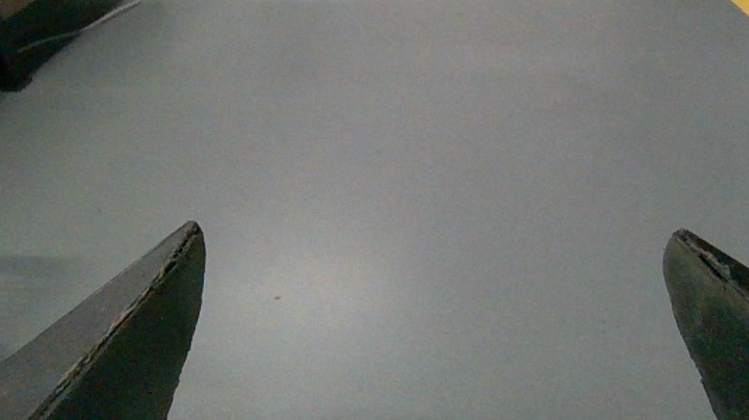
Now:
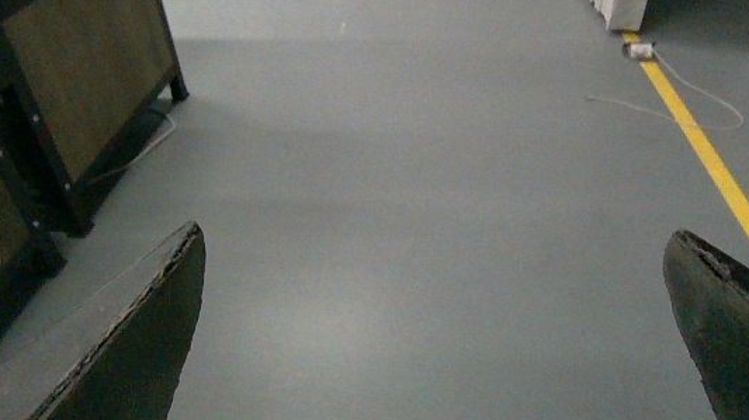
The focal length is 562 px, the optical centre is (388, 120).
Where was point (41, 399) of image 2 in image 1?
on the gripper
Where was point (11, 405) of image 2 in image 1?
on the gripper
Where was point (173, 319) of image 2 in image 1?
on the gripper
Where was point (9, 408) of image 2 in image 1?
on the gripper
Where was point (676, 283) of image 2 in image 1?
on the gripper
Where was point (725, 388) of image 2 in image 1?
on the gripper
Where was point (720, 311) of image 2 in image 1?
on the gripper
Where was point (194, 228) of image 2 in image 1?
on the gripper
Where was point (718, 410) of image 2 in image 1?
on the gripper
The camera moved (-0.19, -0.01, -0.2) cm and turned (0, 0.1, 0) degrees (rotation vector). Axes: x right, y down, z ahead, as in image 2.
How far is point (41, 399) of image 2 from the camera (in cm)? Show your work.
In image 1: it moves with the camera, so can't triangulate
Depth ≈ 6.1 cm
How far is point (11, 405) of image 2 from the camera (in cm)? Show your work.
In image 1: it moves with the camera, so can't triangulate
Depth ≈ 6.0 cm
